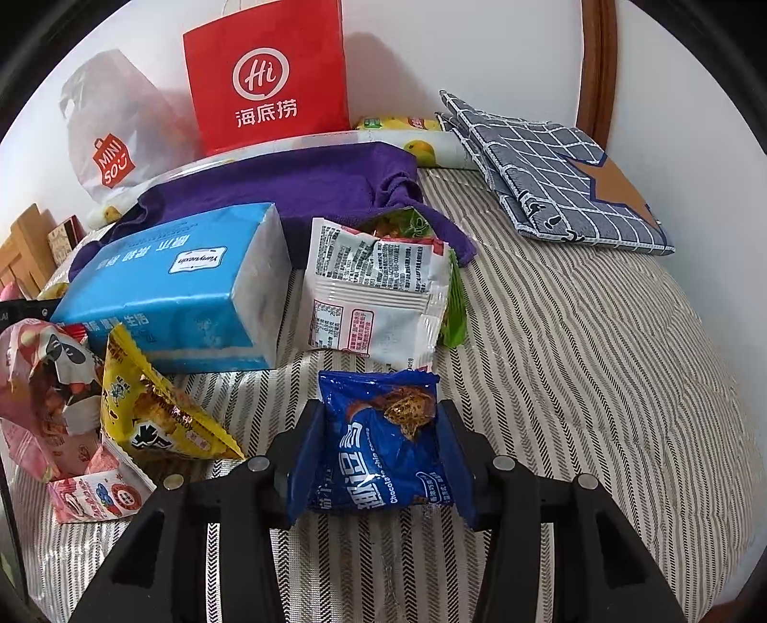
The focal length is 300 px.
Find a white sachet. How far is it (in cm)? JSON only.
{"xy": [378, 296], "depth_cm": 13.0}
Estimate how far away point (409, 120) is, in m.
0.380
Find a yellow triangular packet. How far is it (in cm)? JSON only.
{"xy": [153, 417], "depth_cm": 8.1}
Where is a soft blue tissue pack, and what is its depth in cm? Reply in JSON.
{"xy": [177, 296], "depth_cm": 9.9}
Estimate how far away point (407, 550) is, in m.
0.088
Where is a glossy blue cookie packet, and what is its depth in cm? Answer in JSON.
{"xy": [378, 445], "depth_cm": 10.1}
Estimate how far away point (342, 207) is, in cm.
24.4
